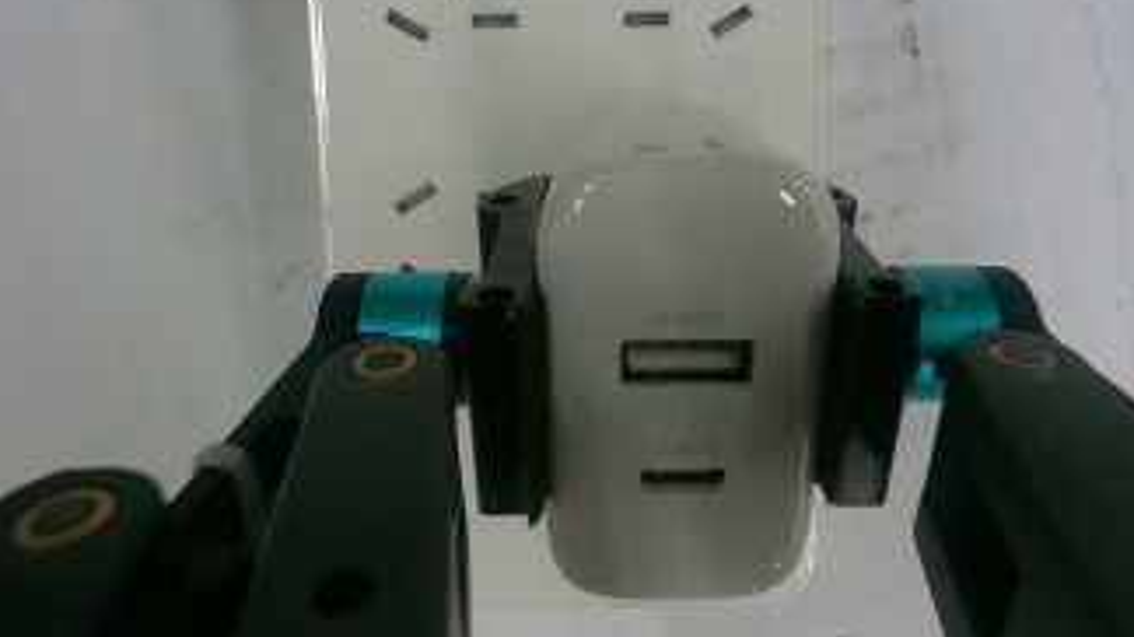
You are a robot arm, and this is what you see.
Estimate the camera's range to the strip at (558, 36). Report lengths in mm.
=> 127
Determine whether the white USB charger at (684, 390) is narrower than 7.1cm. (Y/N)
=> Y
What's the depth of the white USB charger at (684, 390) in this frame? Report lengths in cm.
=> 8.6
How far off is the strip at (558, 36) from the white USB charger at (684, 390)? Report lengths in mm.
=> 69
